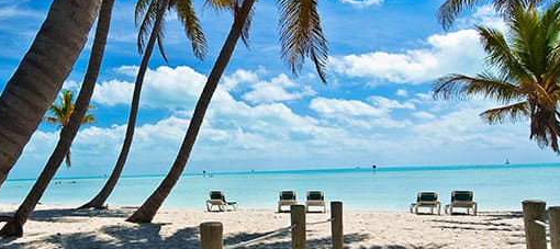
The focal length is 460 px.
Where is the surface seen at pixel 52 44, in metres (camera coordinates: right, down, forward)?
(-1.29, -0.46, 2.50)

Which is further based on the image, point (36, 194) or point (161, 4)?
point (161, 4)

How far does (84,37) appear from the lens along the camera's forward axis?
2709 mm

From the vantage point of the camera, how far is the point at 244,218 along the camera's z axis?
11574 mm

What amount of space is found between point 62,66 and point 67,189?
208 ft

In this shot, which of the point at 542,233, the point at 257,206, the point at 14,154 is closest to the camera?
the point at 14,154

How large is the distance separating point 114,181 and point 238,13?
625 cm

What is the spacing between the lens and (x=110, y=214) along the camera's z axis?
11.6 m

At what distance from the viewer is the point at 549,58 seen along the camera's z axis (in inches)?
570

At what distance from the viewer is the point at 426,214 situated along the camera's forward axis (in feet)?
46.4

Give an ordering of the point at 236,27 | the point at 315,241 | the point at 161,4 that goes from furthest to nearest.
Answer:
the point at 161,4, the point at 236,27, the point at 315,241

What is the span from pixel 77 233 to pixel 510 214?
11.8m

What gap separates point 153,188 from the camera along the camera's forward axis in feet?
182

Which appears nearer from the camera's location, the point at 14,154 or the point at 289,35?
the point at 14,154

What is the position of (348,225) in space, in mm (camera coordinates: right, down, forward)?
(1428, 2186, 10162)

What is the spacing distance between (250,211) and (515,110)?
32.4ft

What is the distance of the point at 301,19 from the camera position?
9889 mm

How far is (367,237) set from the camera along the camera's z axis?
839 cm

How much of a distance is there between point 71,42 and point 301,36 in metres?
8.13

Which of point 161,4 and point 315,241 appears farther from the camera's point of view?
point 161,4

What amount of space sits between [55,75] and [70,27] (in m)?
0.30

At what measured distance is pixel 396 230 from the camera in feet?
30.2

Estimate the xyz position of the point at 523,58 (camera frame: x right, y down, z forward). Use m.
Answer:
(6.91, -1.87, 14.72)
